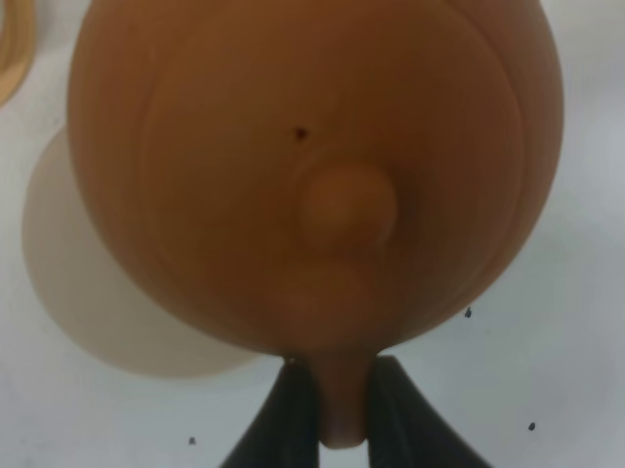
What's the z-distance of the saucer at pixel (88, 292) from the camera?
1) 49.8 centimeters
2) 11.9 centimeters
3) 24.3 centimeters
3
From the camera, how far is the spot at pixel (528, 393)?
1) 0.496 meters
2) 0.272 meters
2
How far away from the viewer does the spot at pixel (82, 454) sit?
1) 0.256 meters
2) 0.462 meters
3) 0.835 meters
1
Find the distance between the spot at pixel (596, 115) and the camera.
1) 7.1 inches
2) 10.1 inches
2
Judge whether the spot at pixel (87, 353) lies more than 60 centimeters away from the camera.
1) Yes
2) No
2
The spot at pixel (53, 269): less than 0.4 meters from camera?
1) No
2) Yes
2
